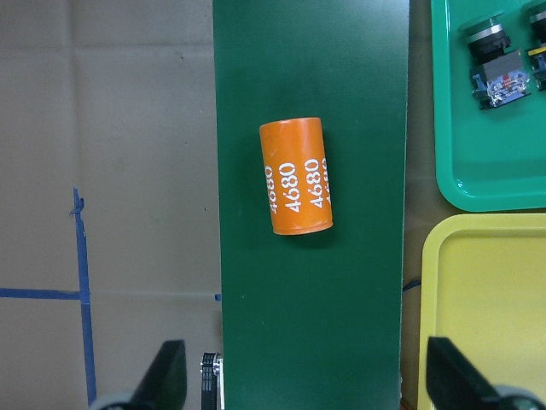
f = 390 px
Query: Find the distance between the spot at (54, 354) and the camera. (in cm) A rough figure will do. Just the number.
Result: 42
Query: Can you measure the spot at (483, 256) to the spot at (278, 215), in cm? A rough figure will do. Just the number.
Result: 22
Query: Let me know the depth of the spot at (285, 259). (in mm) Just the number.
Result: 324
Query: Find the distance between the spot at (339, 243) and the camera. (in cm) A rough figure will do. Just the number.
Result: 32
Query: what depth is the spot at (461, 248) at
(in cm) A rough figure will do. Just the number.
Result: 38
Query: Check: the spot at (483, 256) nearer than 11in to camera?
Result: No
